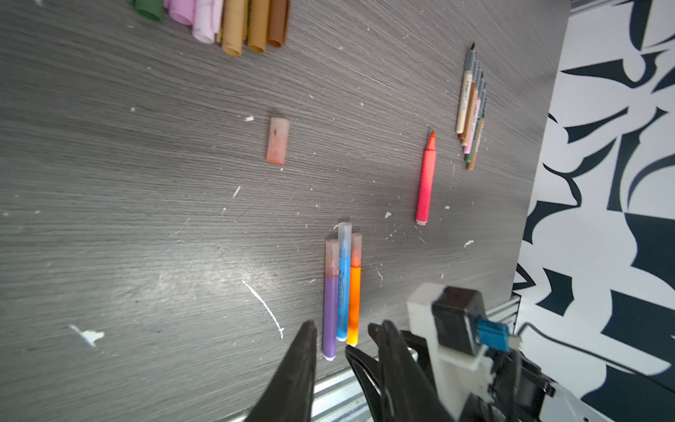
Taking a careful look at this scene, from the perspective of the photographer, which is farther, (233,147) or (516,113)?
(516,113)

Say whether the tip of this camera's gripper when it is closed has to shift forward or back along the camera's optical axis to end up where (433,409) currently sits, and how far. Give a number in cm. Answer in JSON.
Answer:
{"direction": "back", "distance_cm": 3.9}

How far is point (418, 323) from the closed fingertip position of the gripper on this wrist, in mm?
96

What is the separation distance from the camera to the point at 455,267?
430 millimetres

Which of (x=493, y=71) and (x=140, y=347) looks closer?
(x=140, y=347)

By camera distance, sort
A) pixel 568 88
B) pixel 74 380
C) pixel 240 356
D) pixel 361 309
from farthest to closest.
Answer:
pixel 568 88
pixel 361 309
pixel 240 356
pixel 74 380

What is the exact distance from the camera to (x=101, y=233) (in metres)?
0.153

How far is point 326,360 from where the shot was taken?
0.281m

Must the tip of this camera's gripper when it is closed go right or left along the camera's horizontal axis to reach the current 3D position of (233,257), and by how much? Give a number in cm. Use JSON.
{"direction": "left", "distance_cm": 9.4}

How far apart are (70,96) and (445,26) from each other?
386 millimetres

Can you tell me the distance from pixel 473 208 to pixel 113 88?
48.7 centimetres

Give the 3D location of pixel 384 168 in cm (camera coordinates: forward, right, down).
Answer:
(29.1, 5.1, -4.0)

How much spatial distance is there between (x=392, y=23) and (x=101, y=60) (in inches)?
10.26

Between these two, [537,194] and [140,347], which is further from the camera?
[537,194]

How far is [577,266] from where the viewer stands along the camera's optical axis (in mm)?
575

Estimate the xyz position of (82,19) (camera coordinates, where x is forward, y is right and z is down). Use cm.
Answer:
(13.5, -15.0, -9.8)

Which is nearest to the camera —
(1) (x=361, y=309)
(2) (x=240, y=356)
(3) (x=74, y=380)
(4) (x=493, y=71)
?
(3) (x=74, y=380)

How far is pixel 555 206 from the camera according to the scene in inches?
24.24

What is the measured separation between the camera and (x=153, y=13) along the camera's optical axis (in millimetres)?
144

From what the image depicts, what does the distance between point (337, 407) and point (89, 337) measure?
26.8 cm

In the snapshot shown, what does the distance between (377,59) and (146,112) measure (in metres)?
0.219

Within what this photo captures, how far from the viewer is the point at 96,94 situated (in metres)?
0.143

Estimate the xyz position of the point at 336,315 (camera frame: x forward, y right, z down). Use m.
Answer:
(0.263, -0.007, 0.117)

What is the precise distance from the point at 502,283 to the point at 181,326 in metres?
0.655

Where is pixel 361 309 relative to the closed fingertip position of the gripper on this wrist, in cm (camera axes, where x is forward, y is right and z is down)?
(20.7, 2.3, 7.8)

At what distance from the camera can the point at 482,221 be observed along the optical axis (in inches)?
18.34

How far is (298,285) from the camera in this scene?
24.4 centimetres
